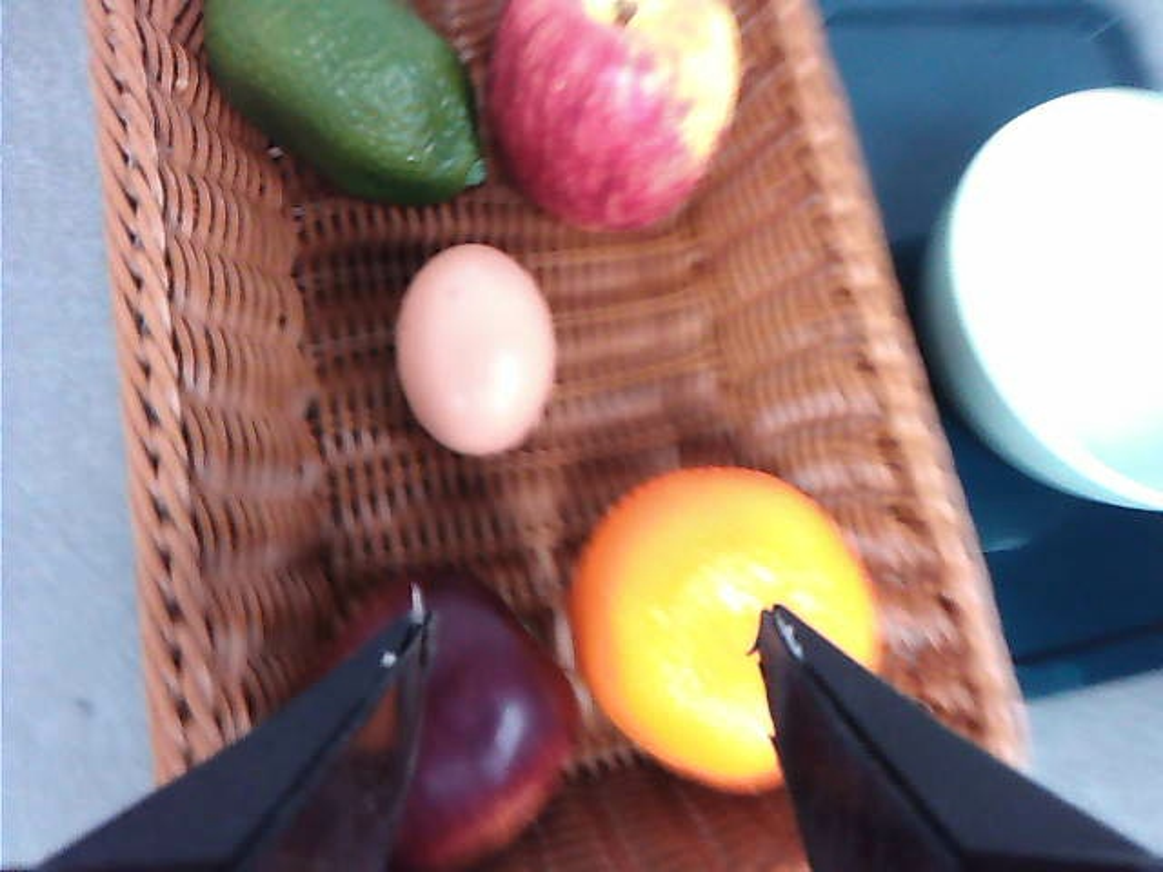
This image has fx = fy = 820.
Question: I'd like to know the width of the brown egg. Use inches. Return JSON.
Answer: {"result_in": 1.7}

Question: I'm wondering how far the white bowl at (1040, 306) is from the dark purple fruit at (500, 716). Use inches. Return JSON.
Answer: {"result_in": 9.8}

